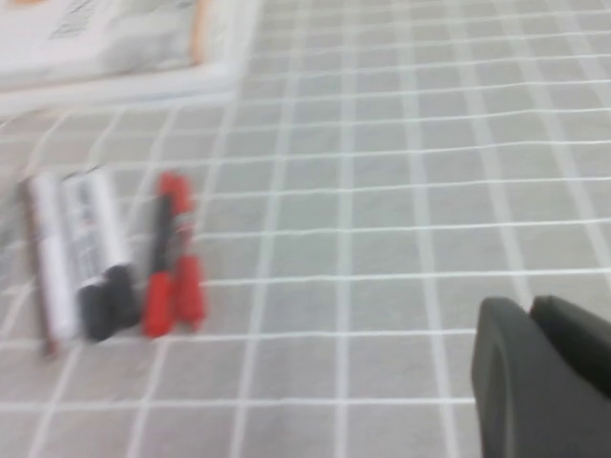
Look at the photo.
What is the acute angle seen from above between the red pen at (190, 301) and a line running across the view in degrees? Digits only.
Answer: 80
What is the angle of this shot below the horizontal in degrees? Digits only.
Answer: 44
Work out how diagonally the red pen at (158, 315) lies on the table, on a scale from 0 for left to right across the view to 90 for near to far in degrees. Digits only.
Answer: 82
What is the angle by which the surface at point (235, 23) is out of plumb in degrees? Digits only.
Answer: 43
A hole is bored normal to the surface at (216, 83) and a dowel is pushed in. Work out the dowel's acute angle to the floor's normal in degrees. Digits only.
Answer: 69
